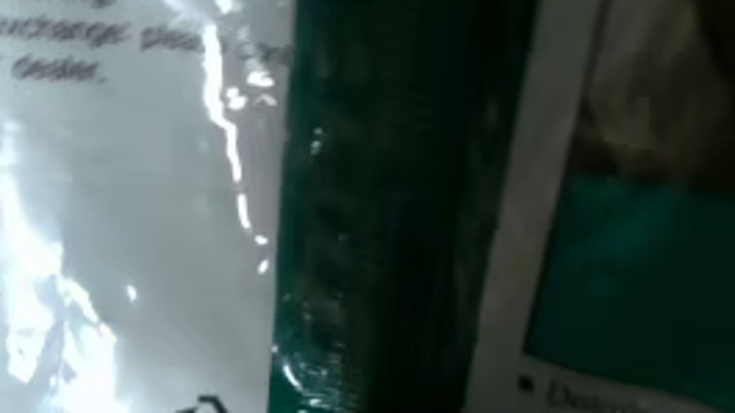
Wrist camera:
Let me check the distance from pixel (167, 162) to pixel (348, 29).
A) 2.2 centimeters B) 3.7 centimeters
A) 2.2 centimeters
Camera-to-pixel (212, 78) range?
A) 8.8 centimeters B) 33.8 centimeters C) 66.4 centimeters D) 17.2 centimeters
A) 8.8 centimeters
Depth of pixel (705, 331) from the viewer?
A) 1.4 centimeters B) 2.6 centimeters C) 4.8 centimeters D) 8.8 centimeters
D) 8.8 centimeters
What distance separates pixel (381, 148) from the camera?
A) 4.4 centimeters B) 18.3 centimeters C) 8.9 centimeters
C) 8.9 centimeters
